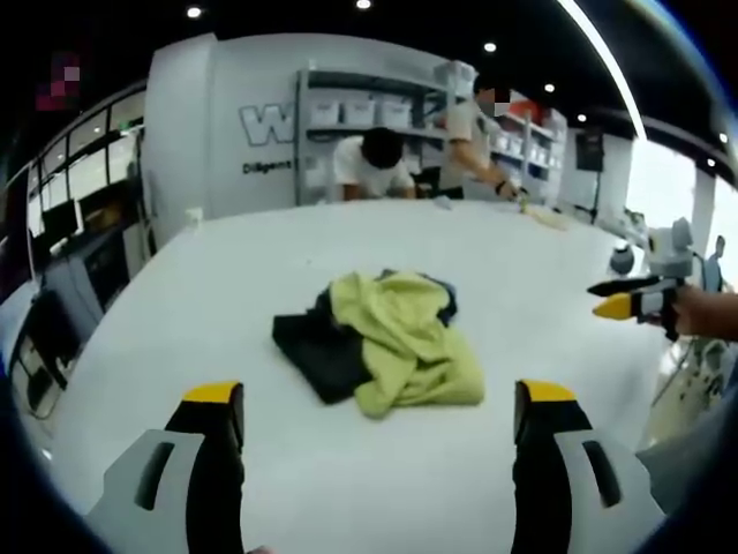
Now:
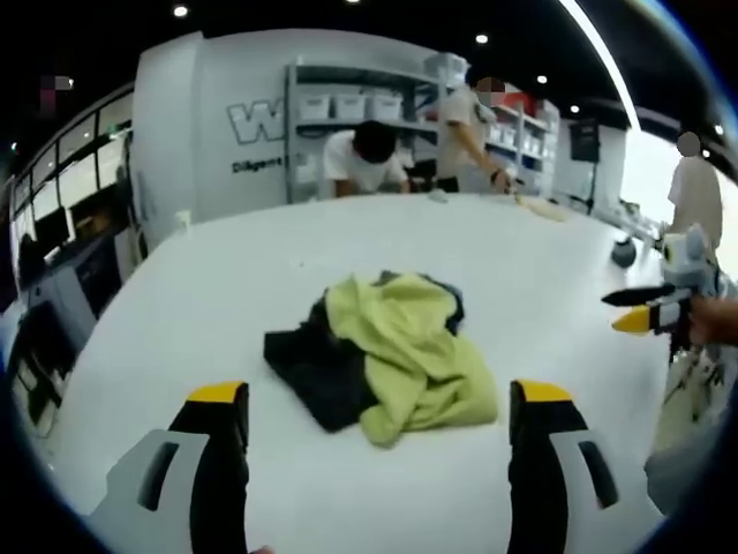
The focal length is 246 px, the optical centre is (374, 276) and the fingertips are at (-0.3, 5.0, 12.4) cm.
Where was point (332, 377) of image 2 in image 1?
[333, 356]
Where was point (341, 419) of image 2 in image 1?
[338, 392]
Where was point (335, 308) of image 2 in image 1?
[338, 298]
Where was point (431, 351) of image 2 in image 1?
[423, 337]
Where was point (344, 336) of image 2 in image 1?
[345, 322]
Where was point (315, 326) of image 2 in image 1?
[320, 312]
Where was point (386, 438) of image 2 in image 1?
[378, 410]
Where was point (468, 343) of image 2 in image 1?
[459, 333]
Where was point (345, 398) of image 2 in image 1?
[343, 374]
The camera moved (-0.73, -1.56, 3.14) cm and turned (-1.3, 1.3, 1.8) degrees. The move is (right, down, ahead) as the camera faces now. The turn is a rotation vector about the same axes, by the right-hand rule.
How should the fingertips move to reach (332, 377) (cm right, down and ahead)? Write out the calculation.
Same point in image 1: (333, 356)
Lens distortion: too large to triangulate
Depth by eye ≈ 21.8 cm
Right of the camera ≈ -4.0 cm
Down from the camera ≈ 9.6 cm
Offset = (right, down, depth) − fingertips = (-4.0, 9.6, 21.8) − (-0.3, 5.0, 12.4) = (-3.7, 4.6, 9.4) cm
Between the fingers? no
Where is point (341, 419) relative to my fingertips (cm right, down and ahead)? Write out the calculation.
Same point in image 1: (338, 392)
Lens distortion: too large to triangulate
Depth by eye ≈ 18.3 cm
Right of the camera ≈ -2.8 cm
Down from the camera ≈ 12.1 cm
Offset = (right, down, depth) − fingertips = (-2.8, 12.1, 18.3) − (-0.3, 5.0, 12.4) = (-2.5, 7.1, 5.9) cm
Between the fingers? no
